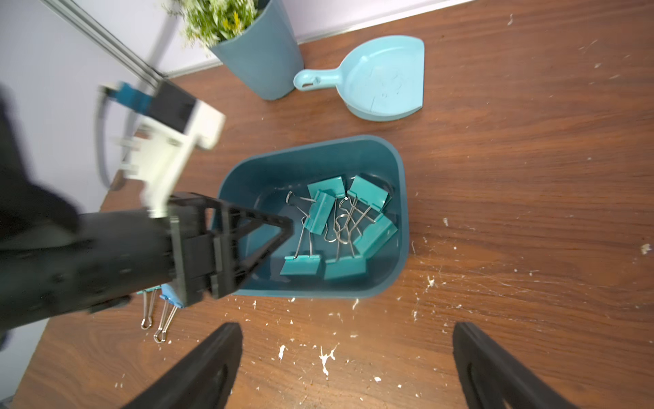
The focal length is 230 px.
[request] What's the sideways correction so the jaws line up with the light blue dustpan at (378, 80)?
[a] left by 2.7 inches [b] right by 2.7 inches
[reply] [b] right by 2.7 inches
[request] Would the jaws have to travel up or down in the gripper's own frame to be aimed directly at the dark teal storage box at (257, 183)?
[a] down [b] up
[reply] [a] down
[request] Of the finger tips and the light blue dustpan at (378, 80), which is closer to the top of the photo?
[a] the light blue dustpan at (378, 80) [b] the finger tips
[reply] [a] the light blue dustpan at (378, 80)
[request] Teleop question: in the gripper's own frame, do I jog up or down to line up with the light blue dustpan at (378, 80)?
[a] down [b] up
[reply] [b] up
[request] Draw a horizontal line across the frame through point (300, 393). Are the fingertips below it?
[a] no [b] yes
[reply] [a] no
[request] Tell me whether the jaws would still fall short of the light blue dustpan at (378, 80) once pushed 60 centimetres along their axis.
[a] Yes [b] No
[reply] [b] No
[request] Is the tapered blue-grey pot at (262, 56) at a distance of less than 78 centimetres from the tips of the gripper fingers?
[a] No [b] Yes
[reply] [b] Yes
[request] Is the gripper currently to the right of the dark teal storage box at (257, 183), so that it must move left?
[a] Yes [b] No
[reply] [a] Yes
